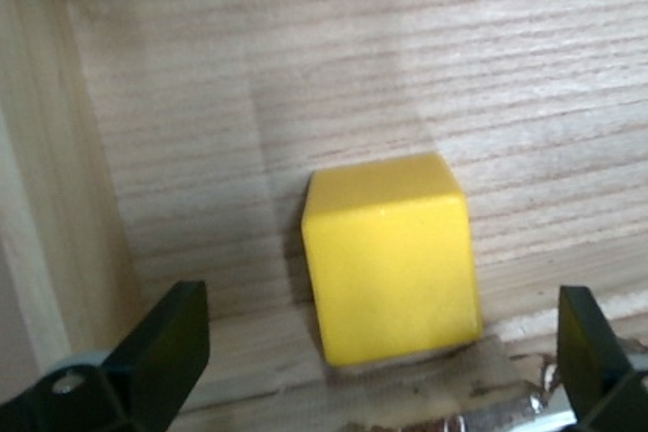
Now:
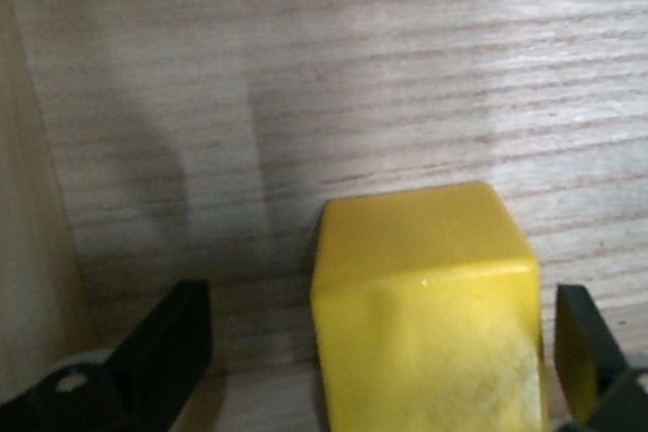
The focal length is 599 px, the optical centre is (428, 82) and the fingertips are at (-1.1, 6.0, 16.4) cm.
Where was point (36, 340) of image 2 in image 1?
[95, 281]
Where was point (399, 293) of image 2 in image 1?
[364, 220]
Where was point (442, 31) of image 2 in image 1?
[396, 37]
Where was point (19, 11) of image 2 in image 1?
[77, 33]
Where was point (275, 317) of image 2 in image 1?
[276, 266]
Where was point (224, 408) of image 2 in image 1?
[239, 335]
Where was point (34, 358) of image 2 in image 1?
[94, 295]
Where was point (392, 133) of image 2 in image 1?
[362, 116]
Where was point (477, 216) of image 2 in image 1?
[426, 172]
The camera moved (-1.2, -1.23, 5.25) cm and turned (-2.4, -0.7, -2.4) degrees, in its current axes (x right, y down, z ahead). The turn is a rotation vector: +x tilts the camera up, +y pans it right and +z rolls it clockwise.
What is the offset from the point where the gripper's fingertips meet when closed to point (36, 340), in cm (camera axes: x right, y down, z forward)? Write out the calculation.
Match in image 1: (95, 281)
Lens distortion: small
Corrected for the turn = (95, 281) rotated by (2.4, 0.7, 2.4) degrees = (101, 239)
Disparity in y = 239 - 340 = -101 px
Pixels from centre = 239 - 82 = 157 px
Depth = (focal length * move down - pixels from centre * move ahead) / disparity = (599 * (-1.23) - 157 * 5.25) / (-101) = (-736.77 - 824.25) / (-101) = -1561.02 / (-101) = 15.5 cm
Right of the camera = (x - centre x) * depth / focal length = (36 - 428) * 15.5 / 599 = -10.1 cm
Down from the camera = (y - centre y) * depth / focal length = (340 - 82) * 15.5 / 599 = 6.7 cm
Offset = (right, down, depth) - fingertips = (-10.1, 6.7, 15.5) - (-1.1, 6.0, 16.4) = (-9.0, 0.7, -0.9) cm
Between the fingers? no
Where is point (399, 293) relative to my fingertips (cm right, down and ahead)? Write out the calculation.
Match in image 1: (364, 220)
Lens distortion: small
Corrected for the turn = (364, 220) rotated by (2.4, 0.7, 2.4) degrees = (367, 191)
Disparity in y = 191 - 293 = -102 px
Pixels from centre = 191 - 82 = 109 px
Depth = (focal length * move down - pixels from centre * move ahead) / disparity = (599 * (-1.23) - 109 * 5.25) / (-102) = (-736.77 - 572.25) / (-102) = -1309.02 / (-102) = 12.8 cm
Right of the camera = (x - centre x) * depth / focal length = (399 - 428) * 12.8 / 599 = -0.6 cm
Down from the camera = (y - centre y) * depth / focal length = (293 - 82) * 12.8 / 599 = 4.5 cm
Offset = (right, down, depth) - fingertips = (-0.6, 4.5, 12.8) - (-1.1, 6.0, 16.4) = (0.5, -1.5, -3.6) cm
Between the fingers? no
